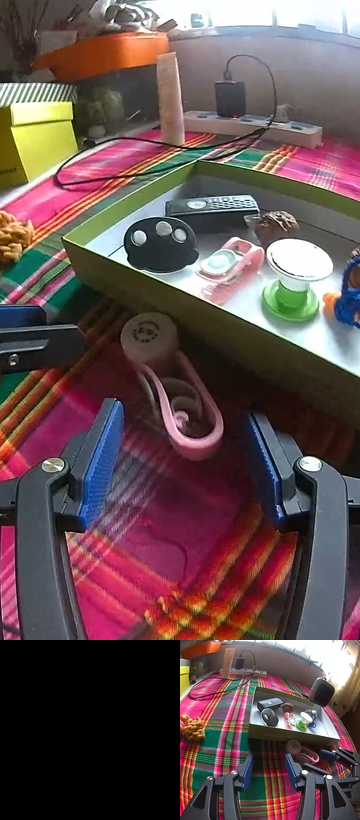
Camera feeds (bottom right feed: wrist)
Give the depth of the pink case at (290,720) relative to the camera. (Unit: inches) 6.7
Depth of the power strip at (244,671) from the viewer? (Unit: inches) 13.5
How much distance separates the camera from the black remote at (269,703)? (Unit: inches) 7.4
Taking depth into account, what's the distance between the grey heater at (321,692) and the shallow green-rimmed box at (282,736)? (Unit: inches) 12.5
